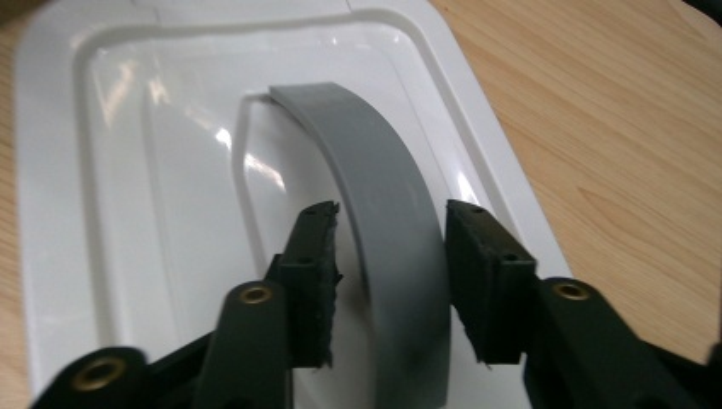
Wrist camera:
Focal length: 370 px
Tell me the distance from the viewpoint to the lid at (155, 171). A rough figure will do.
Approximately 128 millimeters

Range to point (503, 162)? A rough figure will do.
Approximately 165 millimeters

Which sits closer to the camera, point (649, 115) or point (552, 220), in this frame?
Point (552, 220)

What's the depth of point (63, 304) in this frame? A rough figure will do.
Approximately 108 millimeters

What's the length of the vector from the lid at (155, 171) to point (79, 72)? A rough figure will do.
Approximately 47 millimeters

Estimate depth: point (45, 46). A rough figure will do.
Approximately 129 millimeters

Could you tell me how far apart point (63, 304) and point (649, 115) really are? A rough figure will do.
Approximately 277 millimeters

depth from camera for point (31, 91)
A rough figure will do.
Approximately 127 millimeters

